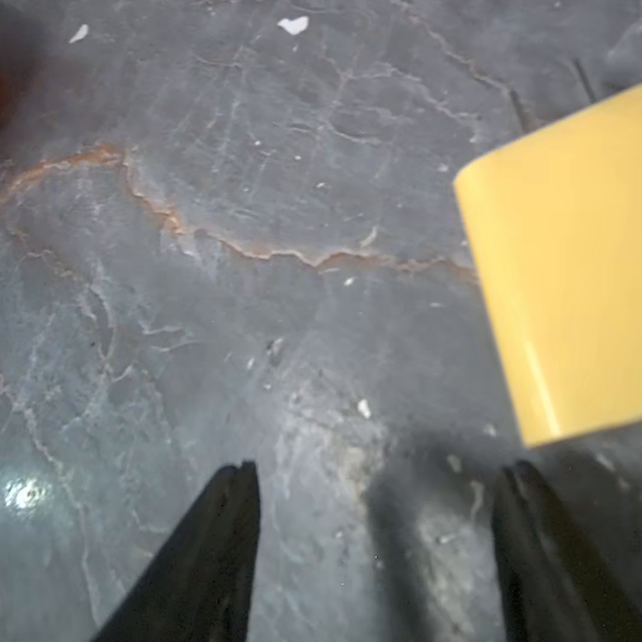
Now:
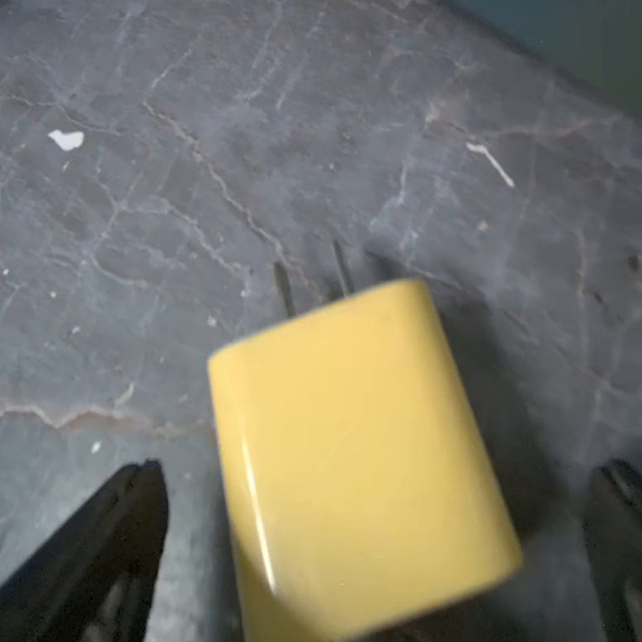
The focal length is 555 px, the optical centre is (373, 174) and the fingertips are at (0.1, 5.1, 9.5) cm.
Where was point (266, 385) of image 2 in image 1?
[517, 194]
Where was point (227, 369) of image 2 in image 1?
[474, 181]
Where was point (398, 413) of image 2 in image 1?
out of view
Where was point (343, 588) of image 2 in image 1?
[629, 376]
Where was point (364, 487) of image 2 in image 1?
[639, 282]
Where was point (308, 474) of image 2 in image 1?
[571, 276]
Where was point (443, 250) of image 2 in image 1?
out of view
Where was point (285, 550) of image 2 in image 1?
[554, 342]
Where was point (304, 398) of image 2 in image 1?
[560, 201]
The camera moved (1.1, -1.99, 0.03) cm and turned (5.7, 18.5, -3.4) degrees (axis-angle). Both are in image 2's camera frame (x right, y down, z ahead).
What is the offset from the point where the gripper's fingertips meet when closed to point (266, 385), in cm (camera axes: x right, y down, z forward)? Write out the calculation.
Match in image 1: (517, 194)
Lens distortion: small, but non-square pixels can throw off triangulation
Depth by eye: about 9.0 cm
Right of the camera: about -1.7 cm
Down from the camera: about 3.2 cm
From the fingertips = (right, down, depth) - fingertips = (-1.7, 3.2, 9.0) - (0.1, 5.1, 9.5) = (-1.8, -1.9, -0.5) cm
Would the fingertips close on that exact spot? no
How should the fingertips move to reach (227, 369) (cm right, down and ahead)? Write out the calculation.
Match in image 1: (474, 181)
Lens distortion: small, but non-square pixels can throw off triangulation
Depth by eye: about 9.2 cm
Right of the camera: about -2.4 cm
Down from the camera: about 3.0 cm
From the fingertips = (right, down, depth) - fingertips = (-2.4, 3.0, 9.2) - (0.1, 5.1, 9.5) = (-2.5, -2.1, -0.3) cm
Would the fingertips close on that exact spot? no
